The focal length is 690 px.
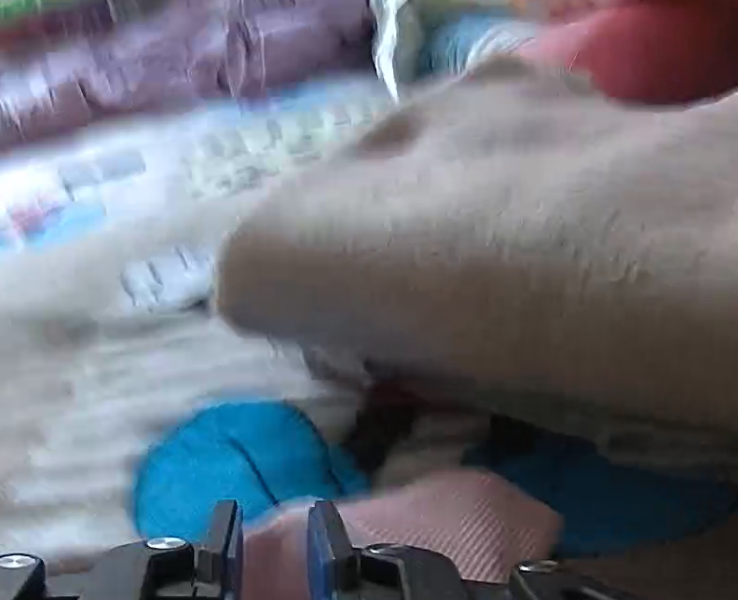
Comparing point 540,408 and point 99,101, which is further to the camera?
point 99,101

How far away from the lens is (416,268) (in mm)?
194

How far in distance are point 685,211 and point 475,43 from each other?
0.50 m

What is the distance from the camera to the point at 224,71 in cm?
125.2

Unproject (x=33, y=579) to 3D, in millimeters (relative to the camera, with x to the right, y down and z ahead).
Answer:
(-40, 34, 72)

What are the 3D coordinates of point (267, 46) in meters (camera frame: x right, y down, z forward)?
(-0.173, -0.464, 1.194)

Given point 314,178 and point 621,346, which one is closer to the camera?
point 621,346

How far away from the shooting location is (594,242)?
0.16 metres

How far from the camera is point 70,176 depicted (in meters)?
0.85

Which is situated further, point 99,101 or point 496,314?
point 99,101

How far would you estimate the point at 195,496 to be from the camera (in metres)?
0.21

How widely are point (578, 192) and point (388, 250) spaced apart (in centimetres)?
5.7

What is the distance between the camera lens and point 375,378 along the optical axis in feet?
0.82

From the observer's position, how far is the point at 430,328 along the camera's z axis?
197 mm

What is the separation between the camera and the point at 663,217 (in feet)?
0.52

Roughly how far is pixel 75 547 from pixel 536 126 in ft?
0.69

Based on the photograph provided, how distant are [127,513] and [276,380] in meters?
0.09

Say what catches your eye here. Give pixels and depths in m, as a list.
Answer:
- folded beige fleece [580,247]: 0.166 m
